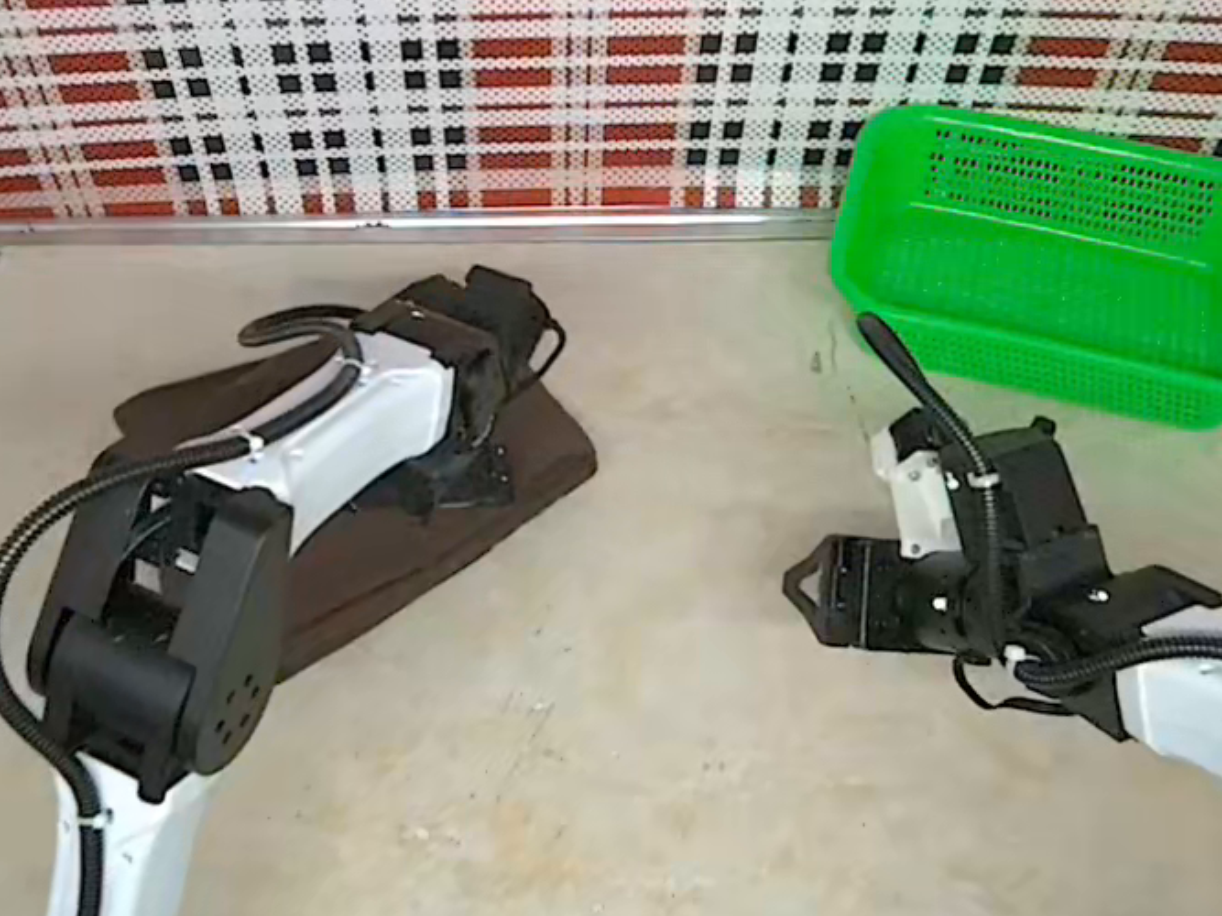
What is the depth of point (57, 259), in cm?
125.1
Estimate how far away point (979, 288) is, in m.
1.187
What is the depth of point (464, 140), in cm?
124.7
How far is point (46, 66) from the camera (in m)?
1.154
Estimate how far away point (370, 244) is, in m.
1.295
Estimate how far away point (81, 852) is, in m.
0.591
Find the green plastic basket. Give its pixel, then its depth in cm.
(1138, 275), 119.5 cm
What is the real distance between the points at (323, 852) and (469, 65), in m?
0.655
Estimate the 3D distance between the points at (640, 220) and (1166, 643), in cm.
75.9
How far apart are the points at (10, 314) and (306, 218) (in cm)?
28.5
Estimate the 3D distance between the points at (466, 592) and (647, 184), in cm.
47.7
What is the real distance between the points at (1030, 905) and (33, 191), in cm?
102.8
